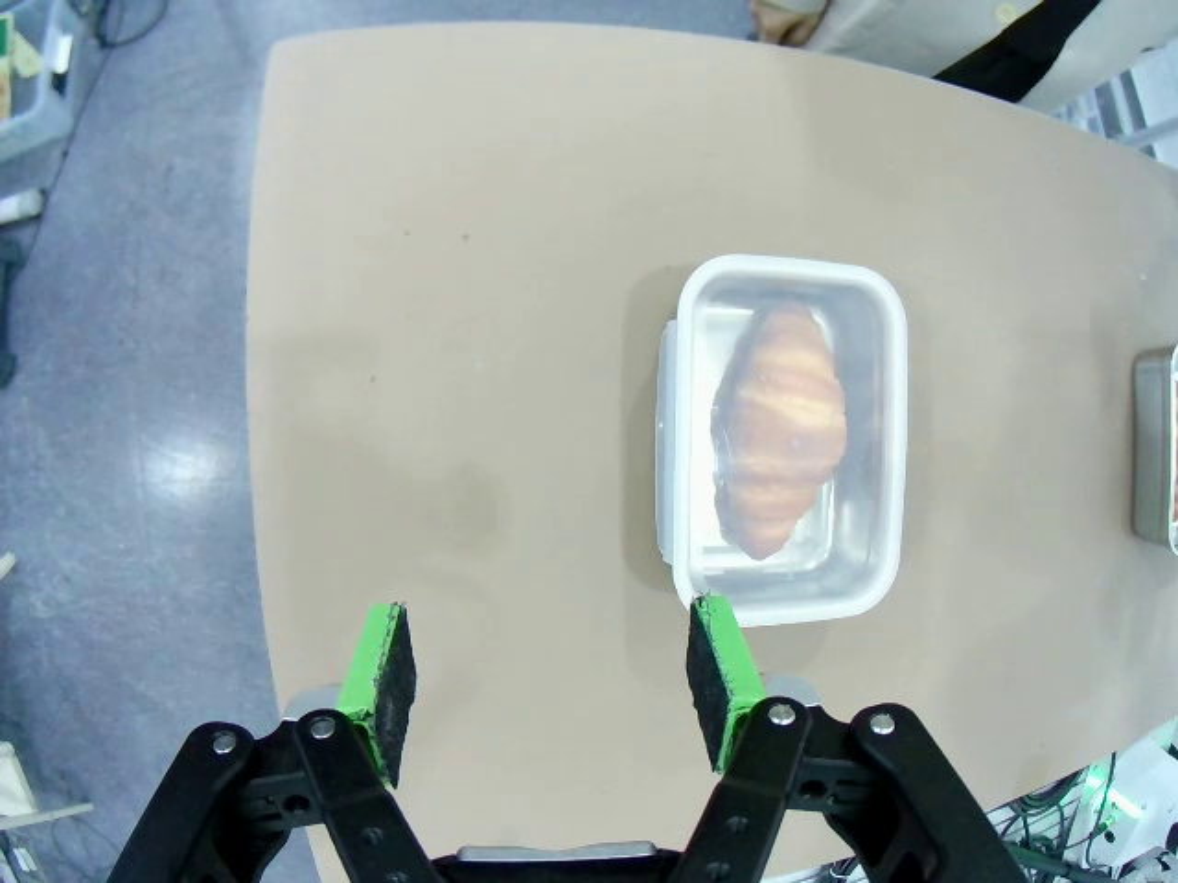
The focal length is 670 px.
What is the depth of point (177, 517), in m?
1.155
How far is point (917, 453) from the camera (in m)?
0.407
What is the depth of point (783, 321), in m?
0.379
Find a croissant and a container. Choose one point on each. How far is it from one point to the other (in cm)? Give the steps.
Croissant: at (779, 418), depth ~ 38.0 cm
Container: at (836, 565), depth ~ 39.6 cm
Difference across the image ~ 10.1 cm
Depth difference = 39.6 - 38.0 = 1.6 cm
Total distance = sqrt(difference across the image**2 + depth difference**2) = sqrt(10.1**2 + 1.6**2) = 10.2 cm
